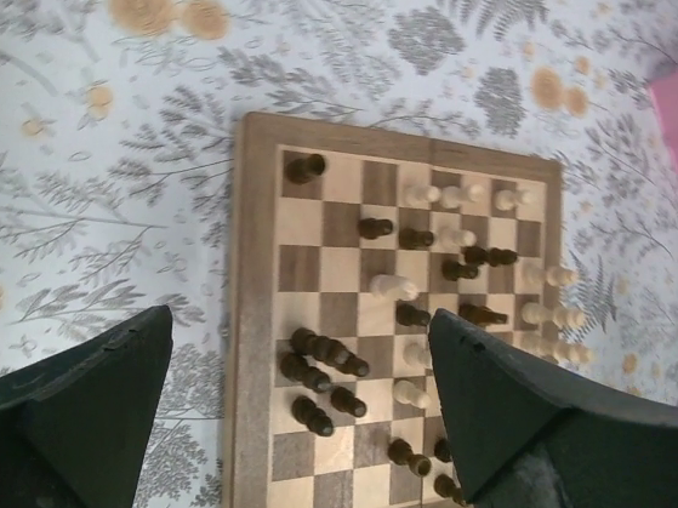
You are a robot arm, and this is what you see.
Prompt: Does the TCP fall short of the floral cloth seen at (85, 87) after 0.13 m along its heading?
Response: Yep

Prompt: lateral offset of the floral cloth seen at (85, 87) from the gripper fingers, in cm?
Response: 13.1 cm left

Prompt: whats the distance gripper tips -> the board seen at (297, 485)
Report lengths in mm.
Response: 208 mm

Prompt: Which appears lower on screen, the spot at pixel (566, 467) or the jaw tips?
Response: The spot at pixel (566, 467)

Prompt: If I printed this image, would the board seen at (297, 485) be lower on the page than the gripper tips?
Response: Yep

